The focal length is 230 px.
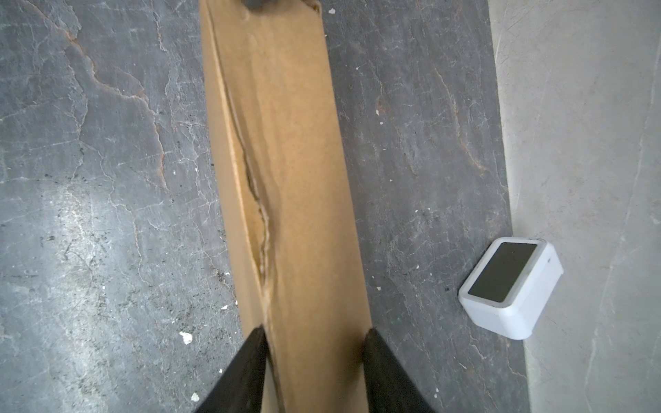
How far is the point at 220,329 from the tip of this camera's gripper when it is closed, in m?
0.171

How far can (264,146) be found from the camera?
0.260 feet

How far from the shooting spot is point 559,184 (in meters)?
0.377

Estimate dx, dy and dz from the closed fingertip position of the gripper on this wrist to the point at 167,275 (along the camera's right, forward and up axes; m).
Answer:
(-0.134, 0.118, -0.008)

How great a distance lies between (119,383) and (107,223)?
0.127 metres

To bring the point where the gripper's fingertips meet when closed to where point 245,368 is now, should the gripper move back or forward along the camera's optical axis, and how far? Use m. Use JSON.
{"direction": "back", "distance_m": 0.024}

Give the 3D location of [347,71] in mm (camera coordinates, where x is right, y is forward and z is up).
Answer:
(41, 298, 163)

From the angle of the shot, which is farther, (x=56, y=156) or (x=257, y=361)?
(x=56, y=156)

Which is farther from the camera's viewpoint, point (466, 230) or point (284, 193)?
point (466, 230)

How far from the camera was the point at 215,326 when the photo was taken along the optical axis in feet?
0.736

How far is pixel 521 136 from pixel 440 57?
0.208 m

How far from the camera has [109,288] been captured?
0.196 m

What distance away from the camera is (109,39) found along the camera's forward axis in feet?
0.674

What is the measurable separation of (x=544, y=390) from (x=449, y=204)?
1.222 feet

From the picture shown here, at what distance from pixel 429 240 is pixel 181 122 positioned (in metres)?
0.336

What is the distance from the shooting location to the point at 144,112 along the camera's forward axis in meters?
0.212

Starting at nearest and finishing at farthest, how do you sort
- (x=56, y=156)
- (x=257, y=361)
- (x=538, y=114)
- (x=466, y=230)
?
(x=257, y=361), (x=56, y=156), (x=466, y=230), (x=538, y=114)

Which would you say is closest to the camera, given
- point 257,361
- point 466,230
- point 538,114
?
point 257,361

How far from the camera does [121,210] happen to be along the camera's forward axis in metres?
0.202

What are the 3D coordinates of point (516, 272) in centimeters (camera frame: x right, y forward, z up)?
(26.9, 31.0, -8.2)

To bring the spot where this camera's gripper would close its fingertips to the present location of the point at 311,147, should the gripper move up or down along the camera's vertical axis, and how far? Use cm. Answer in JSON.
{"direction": "up", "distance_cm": 7.2}

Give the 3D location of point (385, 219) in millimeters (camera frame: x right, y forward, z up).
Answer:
(92, 306, -15)

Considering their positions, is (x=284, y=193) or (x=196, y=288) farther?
(x=196, y=288)

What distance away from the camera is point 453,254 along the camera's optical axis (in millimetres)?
351

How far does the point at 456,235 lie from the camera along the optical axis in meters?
0.355

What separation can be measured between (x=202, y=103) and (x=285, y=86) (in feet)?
0.607

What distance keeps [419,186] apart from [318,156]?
0.931 ft
